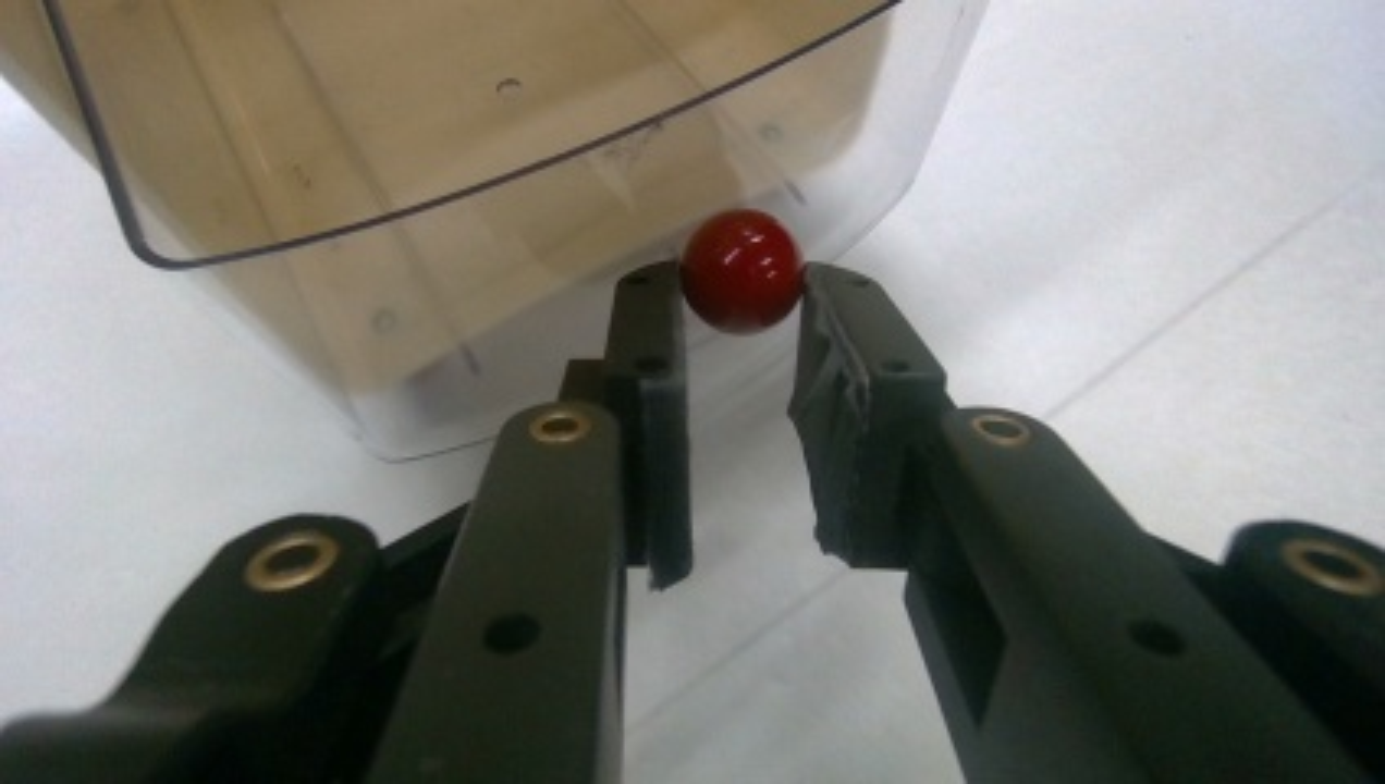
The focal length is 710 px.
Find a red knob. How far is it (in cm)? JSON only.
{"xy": [743, 269], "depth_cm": 11.6}
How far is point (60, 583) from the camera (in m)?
0.136
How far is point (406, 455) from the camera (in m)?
0.147
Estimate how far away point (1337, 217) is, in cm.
17.4
